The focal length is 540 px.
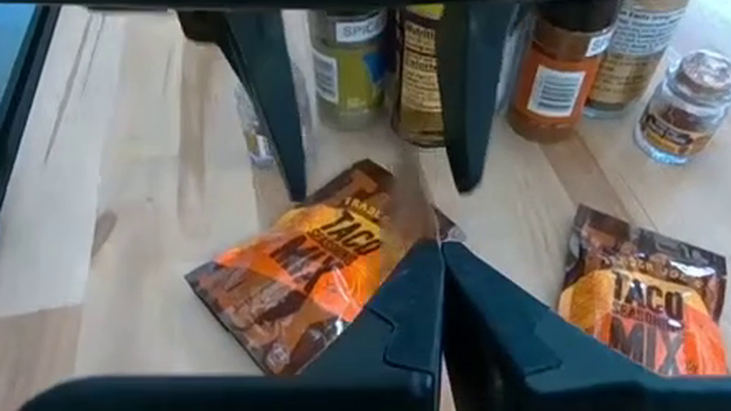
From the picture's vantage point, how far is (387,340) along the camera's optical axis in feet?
0.218

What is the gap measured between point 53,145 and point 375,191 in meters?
0.203

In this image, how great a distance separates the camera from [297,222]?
0.947ft

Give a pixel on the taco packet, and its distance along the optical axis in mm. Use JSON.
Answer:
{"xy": [297, 269], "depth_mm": 262}

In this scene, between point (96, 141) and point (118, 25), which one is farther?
point (118, 25)

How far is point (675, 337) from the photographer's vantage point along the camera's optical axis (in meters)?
0.238

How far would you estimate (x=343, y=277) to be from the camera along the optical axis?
10.24 inches

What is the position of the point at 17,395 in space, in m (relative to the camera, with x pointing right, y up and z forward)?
(-0.152, -0.082, 0.245)

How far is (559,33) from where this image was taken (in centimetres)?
27.1

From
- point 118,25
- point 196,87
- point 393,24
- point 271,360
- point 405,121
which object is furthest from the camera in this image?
point 118,25

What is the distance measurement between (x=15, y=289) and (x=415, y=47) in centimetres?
23.5

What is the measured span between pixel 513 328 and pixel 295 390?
0.041 metres

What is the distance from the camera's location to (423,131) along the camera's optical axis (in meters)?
0.319

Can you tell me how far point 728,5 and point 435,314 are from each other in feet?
1.631

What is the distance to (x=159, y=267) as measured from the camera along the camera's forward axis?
0.284 meters

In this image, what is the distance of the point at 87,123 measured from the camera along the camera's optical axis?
0.350 metres

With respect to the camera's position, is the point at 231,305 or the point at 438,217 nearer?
the point at 231,305

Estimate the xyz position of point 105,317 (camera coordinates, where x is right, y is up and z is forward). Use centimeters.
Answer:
(-12.5, -5.4, 26.7)
